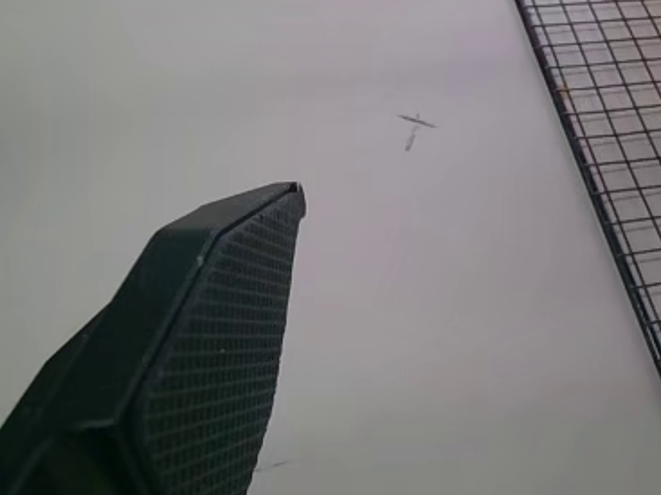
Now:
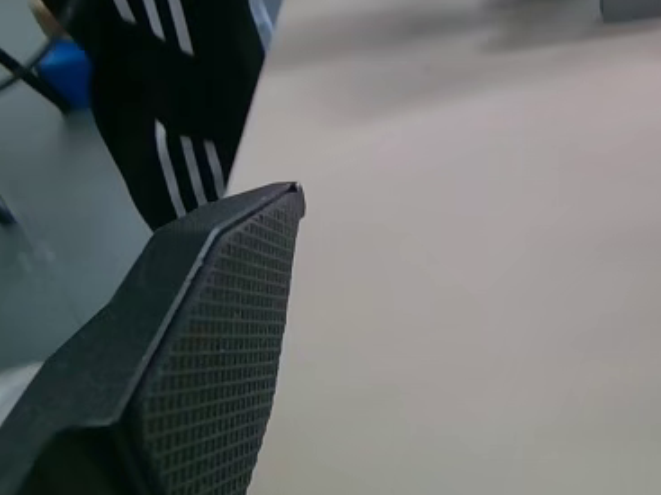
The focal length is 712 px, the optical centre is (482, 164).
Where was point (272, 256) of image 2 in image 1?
on the gripper
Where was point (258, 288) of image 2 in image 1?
on the gripper
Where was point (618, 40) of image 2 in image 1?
out of view
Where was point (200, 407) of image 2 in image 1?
on the gripper
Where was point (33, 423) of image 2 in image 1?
on the gripper
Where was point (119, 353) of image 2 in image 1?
on the gripper
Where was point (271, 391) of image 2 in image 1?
on the gripper
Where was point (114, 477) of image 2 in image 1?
on the gripper
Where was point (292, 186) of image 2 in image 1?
on the gripper
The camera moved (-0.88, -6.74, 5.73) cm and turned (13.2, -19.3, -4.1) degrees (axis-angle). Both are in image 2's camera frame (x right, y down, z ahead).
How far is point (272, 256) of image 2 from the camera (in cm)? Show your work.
Same point in image 1: it moves with the camera, so can't triangulate
Depth by eye ≈ 8.7 cm
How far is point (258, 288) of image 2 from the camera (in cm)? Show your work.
Same point in image 1: it moves with the camera, so can't triangulate
Depth by eye ≈ 8.2 cm
